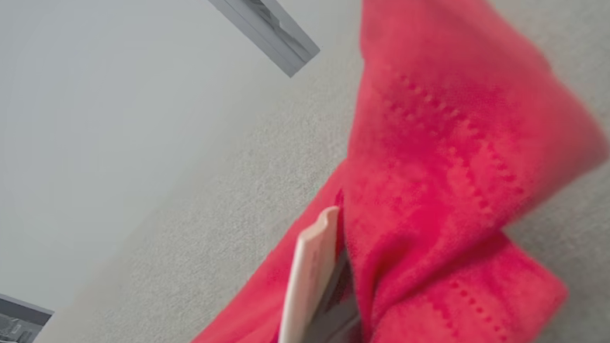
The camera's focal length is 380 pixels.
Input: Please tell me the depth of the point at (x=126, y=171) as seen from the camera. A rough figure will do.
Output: roughly 81 centimeters
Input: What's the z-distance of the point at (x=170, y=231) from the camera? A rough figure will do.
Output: roughly 36 centimeters
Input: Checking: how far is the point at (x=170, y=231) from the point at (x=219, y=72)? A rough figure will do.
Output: roughly 38 centimeters
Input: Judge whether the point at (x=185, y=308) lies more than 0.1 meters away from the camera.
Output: yes
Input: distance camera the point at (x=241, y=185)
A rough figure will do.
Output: roughly 29 centimeters
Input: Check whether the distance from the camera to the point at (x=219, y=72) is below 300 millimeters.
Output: no
